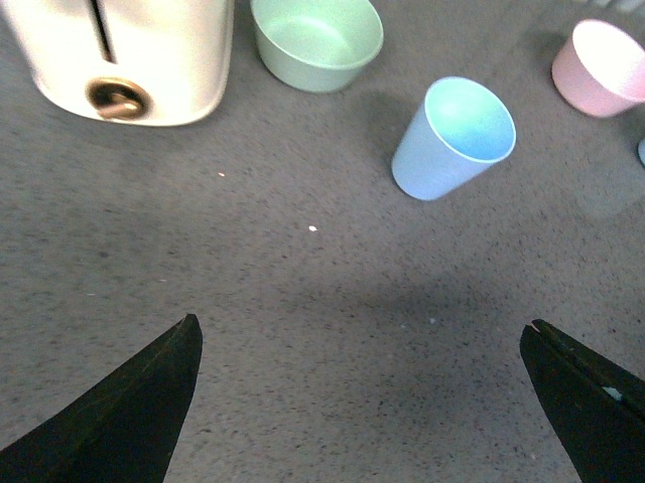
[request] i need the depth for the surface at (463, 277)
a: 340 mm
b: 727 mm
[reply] a
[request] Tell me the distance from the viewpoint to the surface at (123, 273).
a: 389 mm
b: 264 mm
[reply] b
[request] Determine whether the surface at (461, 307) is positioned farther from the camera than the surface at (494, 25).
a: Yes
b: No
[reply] b
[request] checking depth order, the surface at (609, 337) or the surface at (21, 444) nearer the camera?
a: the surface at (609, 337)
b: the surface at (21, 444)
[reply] b
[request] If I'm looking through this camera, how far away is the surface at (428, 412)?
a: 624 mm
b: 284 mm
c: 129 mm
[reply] b
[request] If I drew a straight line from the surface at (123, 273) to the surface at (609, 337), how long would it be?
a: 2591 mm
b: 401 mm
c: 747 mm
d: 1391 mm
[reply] b
